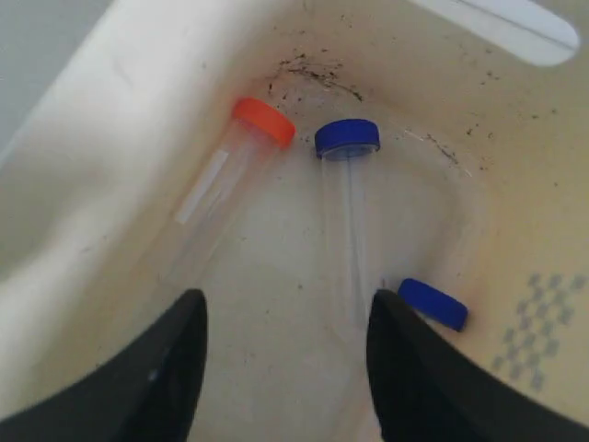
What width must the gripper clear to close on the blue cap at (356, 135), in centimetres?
Approximately 3.4 centimetres.
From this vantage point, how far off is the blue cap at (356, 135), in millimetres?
Somewhere near 233 millimetres.
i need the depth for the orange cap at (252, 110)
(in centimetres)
I'd estimate 23.7 centimetres.
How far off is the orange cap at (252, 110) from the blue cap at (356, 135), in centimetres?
Somewhere around 5.6 centimetres.
